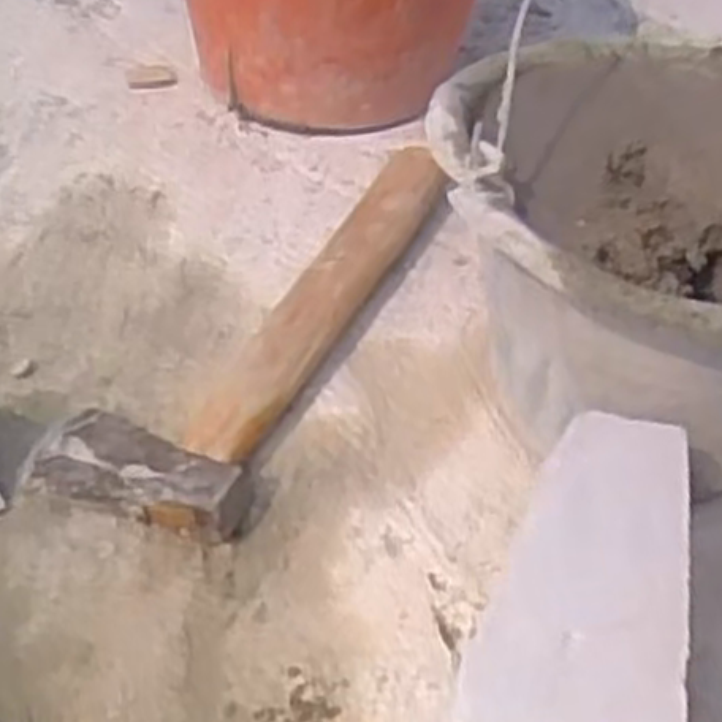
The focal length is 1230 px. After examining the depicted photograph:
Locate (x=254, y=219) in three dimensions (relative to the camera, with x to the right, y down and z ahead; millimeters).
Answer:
(-71, -94, 811)

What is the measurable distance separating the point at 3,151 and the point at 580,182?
0.456m

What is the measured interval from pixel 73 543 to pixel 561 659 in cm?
26.0

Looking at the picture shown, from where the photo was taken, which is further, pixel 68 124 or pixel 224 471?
pixel 68 124

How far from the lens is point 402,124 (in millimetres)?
899

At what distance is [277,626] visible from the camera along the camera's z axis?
58.7 centimetres

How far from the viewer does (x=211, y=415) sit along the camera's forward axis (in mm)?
657

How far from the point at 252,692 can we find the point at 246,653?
0.020 m

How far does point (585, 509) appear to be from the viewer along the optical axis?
508 mm

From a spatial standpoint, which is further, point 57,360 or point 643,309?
point 57,360

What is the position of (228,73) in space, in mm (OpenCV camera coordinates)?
(-95, -205, 860)

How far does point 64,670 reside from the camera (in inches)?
22.25

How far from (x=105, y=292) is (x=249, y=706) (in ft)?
0.966

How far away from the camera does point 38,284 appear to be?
0.756 m

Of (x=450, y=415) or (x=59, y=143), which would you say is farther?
(x=59, y=143)

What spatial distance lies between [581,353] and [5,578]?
0.291 m

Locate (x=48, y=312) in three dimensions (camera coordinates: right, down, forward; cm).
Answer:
(-18.8, -3.0, 74.0)

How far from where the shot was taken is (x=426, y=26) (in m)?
0.813

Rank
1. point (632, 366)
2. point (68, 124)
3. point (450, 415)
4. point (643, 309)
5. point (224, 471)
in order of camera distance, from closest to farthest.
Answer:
1. point (643, 309)
2. point (632, 366)
3. point (224, 471)
4. point (450, 415)
5. point (68, 124)

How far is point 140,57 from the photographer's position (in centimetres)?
95.2

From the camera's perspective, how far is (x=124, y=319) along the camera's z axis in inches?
28.85

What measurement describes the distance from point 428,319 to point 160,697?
0.930ft

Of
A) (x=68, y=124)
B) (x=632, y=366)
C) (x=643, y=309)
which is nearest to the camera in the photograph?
(x=643, y=309)
